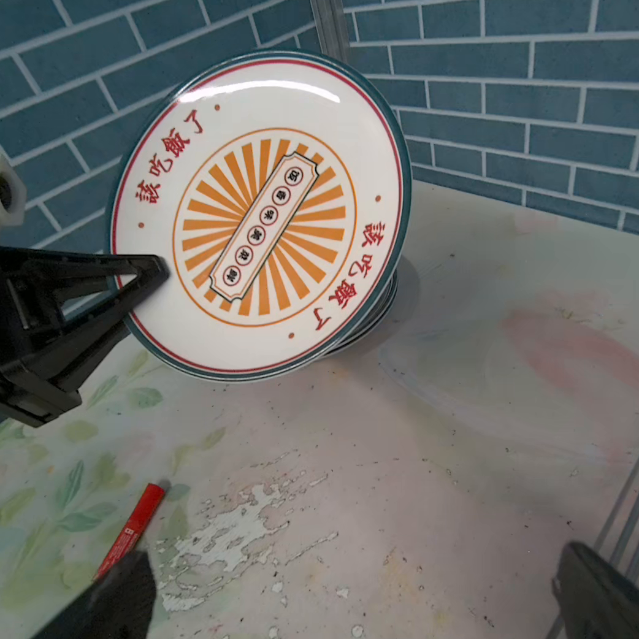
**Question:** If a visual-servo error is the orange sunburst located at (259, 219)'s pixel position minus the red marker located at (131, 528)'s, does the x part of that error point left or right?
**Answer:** right

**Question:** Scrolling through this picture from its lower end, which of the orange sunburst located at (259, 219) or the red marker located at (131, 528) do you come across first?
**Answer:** the red marker

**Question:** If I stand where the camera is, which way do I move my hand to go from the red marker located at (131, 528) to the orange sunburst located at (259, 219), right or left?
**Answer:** right

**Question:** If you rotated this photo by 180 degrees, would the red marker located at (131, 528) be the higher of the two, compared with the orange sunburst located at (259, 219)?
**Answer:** yes

